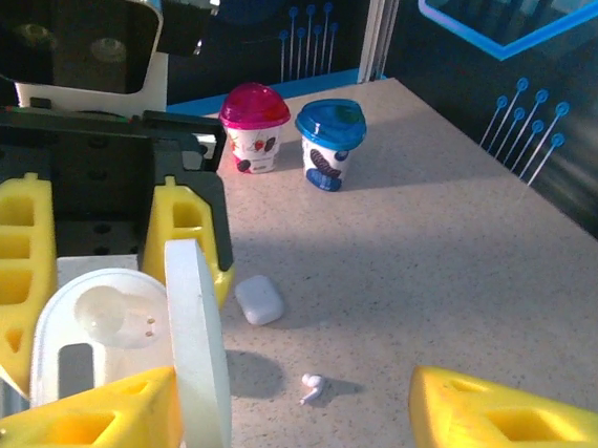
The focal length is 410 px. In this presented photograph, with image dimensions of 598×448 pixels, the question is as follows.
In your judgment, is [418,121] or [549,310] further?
[418,121]

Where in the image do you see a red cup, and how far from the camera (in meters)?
(254,127), 0.559 meters

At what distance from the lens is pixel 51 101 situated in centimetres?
15.0

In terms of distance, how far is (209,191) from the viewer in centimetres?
15.5

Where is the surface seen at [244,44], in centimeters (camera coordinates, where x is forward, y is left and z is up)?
(76.7, 10.1, 33.3)

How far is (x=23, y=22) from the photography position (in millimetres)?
102

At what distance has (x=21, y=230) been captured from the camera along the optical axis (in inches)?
4.72

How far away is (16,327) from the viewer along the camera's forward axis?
0.109 m

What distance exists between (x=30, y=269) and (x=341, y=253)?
0.443m

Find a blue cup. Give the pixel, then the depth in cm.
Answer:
(329, 141), 54.4 cm

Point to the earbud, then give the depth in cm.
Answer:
(313, 386), 40.1 cm

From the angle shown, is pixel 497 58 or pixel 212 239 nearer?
pixel 212 239

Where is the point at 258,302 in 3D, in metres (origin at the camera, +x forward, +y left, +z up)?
(0.453, 0.045, -0.087)

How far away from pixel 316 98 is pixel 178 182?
694mm

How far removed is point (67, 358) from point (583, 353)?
0.529m

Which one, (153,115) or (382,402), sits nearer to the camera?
(153,115)

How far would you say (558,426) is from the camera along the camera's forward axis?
0.212ft

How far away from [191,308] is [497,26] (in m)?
0.717

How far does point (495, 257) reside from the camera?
54.8 centimetres

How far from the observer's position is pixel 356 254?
0.538 meters
